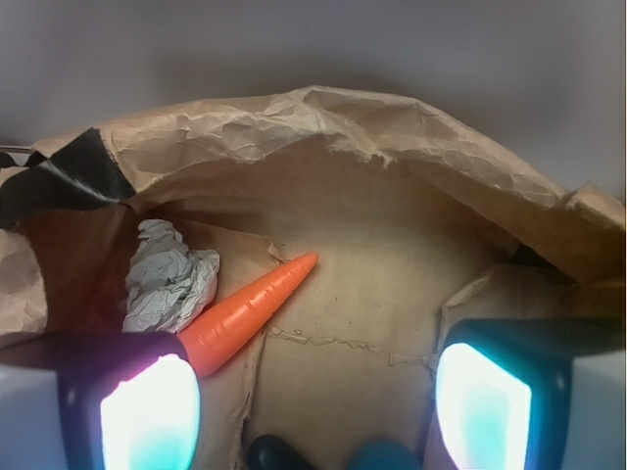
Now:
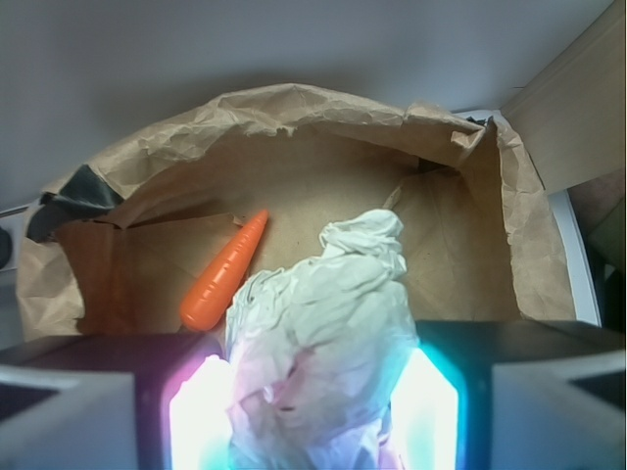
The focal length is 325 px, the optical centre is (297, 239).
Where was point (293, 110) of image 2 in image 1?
[402, 135]
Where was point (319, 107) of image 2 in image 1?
[442, 143]
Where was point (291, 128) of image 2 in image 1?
[389, 159]
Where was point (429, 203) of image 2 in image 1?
[515, 304]
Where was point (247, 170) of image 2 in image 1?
[305, 193]
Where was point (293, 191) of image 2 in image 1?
[351, 234]
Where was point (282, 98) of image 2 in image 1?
[395, 117]
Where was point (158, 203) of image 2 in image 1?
[190, 197]
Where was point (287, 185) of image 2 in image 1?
[346, 225]
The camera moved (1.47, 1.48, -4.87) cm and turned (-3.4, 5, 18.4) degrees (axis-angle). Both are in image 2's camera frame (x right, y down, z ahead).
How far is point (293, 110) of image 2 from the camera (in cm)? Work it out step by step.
In image 1: (402, 135)
Lens distortion: small
With the camera's turn undone = (402, 135) rotated by (3.4, -5, -18.4) degrees = (333, 92)
Shift in x = 333 - 293 = 40 px
Pixels from centre = 333 - 297 = 36 px
Depth = (focal length × move right - pixels from centre × move ahead) / shift = (325 × 1.47 - 36 × (-4.87)) / 40 = (477.75 - (-175.32)) / 40 = 653.07 / 40 = 16.3 cm
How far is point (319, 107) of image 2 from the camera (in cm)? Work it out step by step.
In image 1: (442, 143)
Lens distortion: small
With the camera's turn undone = (442, 143) rotated by (3.4, -5, -18.4) degrees = (373, 89)
Shift in x = 373 - 319 = 54 px
Pixels from centre = 373 - 297 = 76 px
Depth = (focal length × move right - pixels from centre × move ahead) / shift = (325 × 1.47 - 76 × (-4.87)) / 54 = (477.75 - (-370.12)) / 54 = 847.87 / 54 = 15.7 cm
